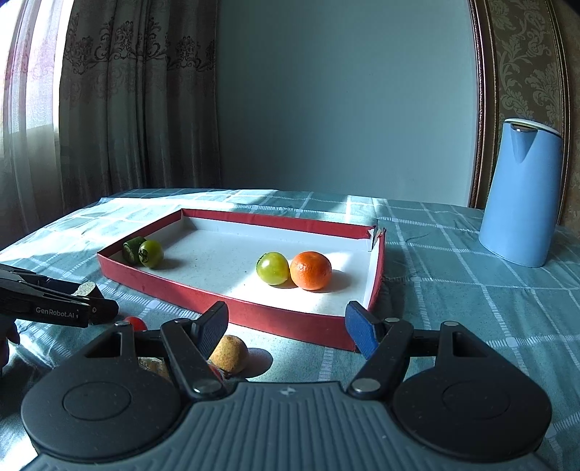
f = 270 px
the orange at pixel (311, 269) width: 4 centimeters
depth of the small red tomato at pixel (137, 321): 20 centimeters
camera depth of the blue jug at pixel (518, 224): 31 centimeters
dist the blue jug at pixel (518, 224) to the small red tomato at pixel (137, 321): 51 centimeters
